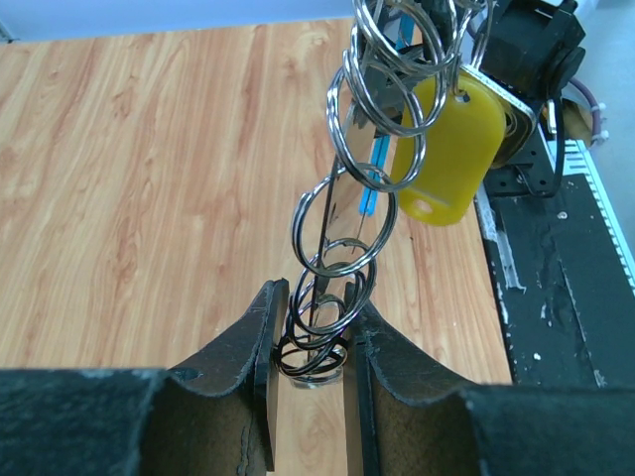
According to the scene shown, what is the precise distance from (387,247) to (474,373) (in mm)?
141

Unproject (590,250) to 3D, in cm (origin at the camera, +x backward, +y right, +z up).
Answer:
(-40.3, 26.0, -1.2)

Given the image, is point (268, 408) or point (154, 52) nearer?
point (268, 408)

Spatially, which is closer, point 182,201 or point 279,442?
point 279,442

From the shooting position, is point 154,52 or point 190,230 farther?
point 154,52

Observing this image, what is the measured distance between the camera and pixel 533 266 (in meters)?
0.403

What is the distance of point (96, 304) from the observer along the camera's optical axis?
1.387ft

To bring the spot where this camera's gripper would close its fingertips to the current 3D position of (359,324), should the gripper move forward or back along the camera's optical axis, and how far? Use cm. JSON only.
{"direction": "back", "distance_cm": 4.2}

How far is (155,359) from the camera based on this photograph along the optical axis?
0.389 metres

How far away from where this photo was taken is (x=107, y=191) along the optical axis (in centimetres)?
49.8

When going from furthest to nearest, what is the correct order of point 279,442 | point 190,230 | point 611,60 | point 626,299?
point 611,60, point 190,230, point 626,299, point 279,442

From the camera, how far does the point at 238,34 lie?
636mm

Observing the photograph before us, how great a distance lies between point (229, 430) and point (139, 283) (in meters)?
0.413

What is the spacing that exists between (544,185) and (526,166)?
0.029 m

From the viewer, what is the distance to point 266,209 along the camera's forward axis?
0.465 meters

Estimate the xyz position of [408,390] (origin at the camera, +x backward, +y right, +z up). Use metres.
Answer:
(-0.064, 0.014, -0.023)

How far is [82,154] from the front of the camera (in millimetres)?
534

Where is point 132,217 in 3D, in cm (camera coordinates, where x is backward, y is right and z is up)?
(-47.5, -20.5, 2.3)

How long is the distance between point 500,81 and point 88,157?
0.478m

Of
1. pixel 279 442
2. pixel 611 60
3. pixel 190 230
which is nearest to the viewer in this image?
pixel 279 442

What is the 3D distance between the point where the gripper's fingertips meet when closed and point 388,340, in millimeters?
57

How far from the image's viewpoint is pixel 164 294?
42.3 cm

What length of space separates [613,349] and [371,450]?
36.9 centimetres

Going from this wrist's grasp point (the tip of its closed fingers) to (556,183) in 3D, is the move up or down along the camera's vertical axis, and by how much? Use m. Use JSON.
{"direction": "up", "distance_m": 0.074}

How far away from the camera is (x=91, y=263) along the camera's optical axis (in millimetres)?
449

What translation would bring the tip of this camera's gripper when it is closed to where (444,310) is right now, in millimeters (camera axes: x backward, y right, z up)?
(-242, 117, -48)

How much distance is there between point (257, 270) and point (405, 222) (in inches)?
6.24
